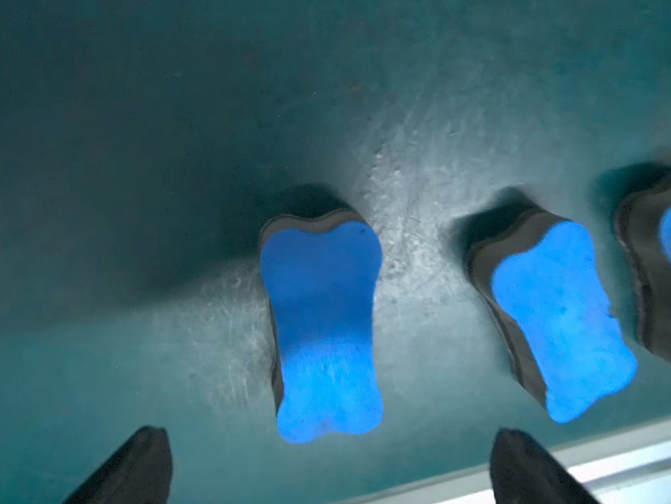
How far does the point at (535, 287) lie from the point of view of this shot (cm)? 14.0 centimetres
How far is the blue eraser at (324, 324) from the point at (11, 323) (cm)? 10.2 centimetres
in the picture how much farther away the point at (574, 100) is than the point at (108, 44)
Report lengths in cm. 2.8 centimetres
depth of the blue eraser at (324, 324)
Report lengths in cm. 13.1 centimetres
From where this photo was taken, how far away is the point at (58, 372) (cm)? 14.4 centimetres
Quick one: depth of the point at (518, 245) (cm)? 14.2 centimetres
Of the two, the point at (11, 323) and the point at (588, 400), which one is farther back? the point at (588, 400)
